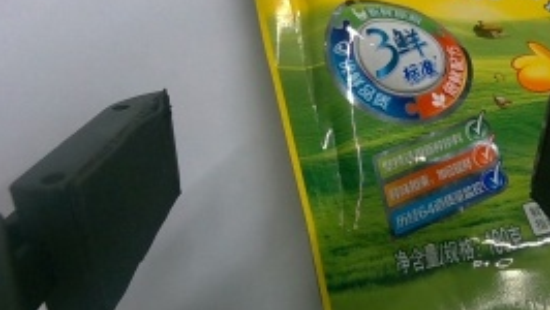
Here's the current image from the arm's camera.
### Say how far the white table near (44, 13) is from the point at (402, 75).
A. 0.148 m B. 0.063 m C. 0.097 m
C

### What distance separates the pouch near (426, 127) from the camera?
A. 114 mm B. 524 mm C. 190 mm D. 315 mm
A

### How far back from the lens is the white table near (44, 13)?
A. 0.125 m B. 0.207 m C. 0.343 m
A

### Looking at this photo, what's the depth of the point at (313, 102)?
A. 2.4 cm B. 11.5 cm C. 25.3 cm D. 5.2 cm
B

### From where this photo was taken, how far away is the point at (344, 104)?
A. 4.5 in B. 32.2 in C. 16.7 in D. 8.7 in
A

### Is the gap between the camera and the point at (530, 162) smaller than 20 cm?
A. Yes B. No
A

